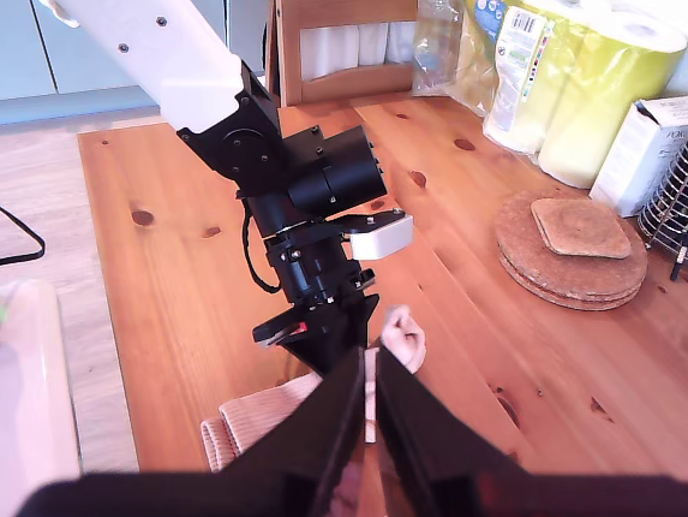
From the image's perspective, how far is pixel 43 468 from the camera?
42.7cm

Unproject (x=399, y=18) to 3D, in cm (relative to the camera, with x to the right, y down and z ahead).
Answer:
(9.3, -40.3, 90.8)

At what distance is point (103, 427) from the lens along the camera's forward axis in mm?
1248

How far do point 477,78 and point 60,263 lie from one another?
127.8cm

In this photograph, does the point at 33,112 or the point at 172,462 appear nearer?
the point at 172,462

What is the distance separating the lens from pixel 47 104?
78.99 inches

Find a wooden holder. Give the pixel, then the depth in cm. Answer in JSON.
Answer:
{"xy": [339, 19], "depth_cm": 86.6}

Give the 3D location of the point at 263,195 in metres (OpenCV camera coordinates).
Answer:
(-0.062, -0.048, 0.417)

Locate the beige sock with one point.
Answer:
(269,421)

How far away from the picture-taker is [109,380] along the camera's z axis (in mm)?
1333

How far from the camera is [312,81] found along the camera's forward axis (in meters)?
0.901

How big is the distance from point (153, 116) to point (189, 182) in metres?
1.616

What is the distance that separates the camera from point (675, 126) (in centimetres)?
64.1

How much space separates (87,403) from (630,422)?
1.173m

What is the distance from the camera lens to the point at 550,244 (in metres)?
0.627

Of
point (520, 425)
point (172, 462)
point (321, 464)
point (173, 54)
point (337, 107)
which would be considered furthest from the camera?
point (337, 107)

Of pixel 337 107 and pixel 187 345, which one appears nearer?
pixel 187 345

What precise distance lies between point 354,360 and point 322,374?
1.169 feet

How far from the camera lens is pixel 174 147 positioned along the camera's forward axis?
30.26 inches
